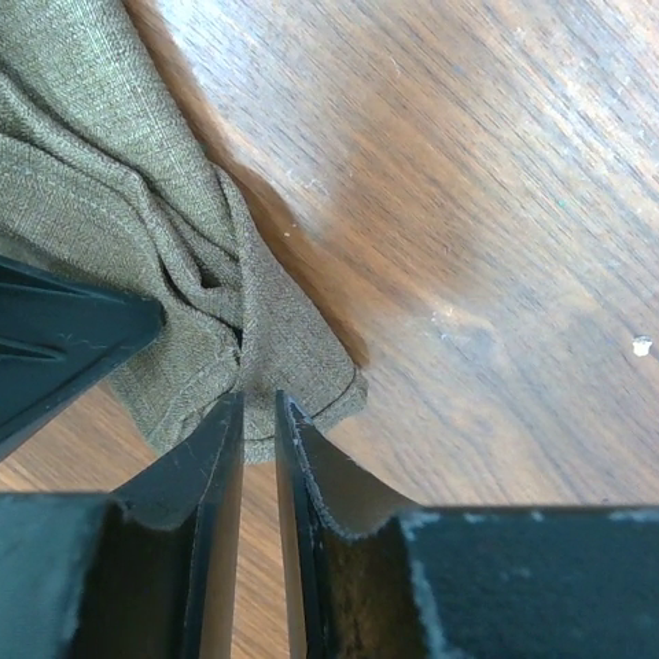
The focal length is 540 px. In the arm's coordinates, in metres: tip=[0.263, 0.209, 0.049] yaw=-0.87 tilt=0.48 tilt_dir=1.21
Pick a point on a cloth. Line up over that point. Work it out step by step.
Cloth: pixel (26, 113)
Where the gripper would land: (276, 362)
Offset right in the picture ≈ -0.071 m
Offset up in the picture ≈ 0.071 m
Picture right, in the arm's axes = (cos(yaw), sin(yaw)) = (cos(-0.87), sin(-0.87)) = (0.645, -0.764)
Picture up, in the arm's axes = (-sin(yaw), cos(yaw)) = (0.764, 0.645)
Move = offset right × picture right + offset up × picture up = -0.071 × (0.645, -0.764) + 0.071 × (0.764, 0.645) = (0.008, 0.100) m
New position = tip + move = (0.263, 0.209) + (0.008, 0.100) = (0.271, 0.309) m
Length of the move = √(0.008² + 0.100²) = 0.100 m
Lined up before moving (within 0.02 m)? 0.100 ≥ 0.02, so no
